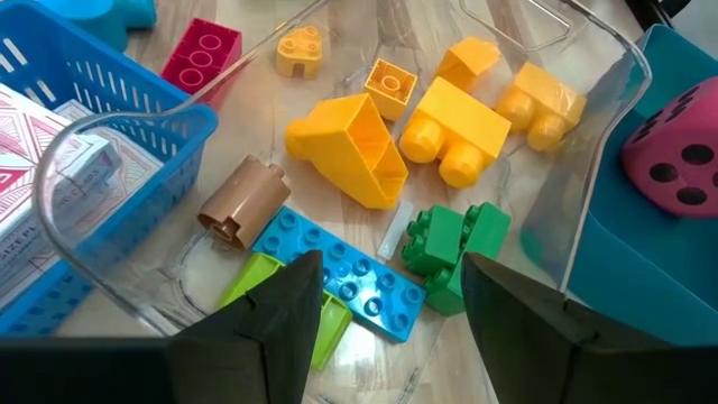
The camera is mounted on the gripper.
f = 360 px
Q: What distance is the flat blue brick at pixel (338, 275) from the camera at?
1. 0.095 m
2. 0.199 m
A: 2
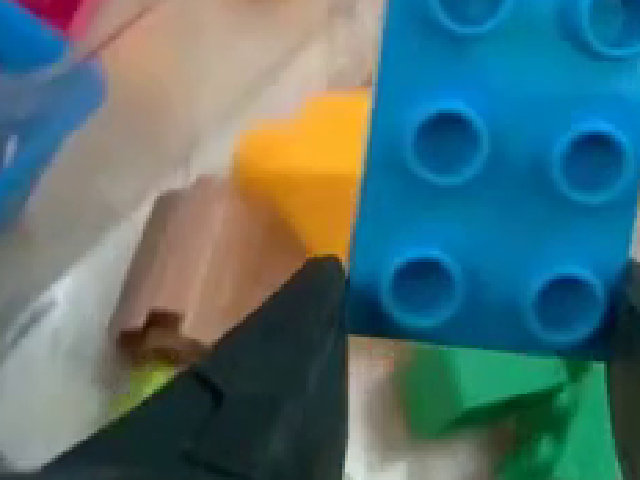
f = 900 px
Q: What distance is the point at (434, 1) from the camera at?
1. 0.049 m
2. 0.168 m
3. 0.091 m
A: 3
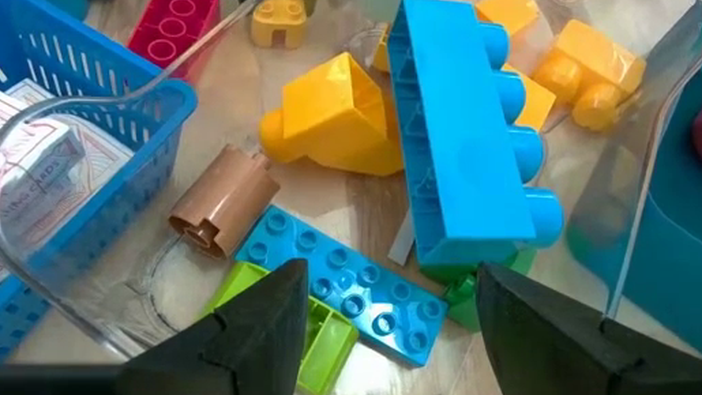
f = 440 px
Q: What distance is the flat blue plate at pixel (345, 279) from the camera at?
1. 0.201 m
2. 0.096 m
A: 1
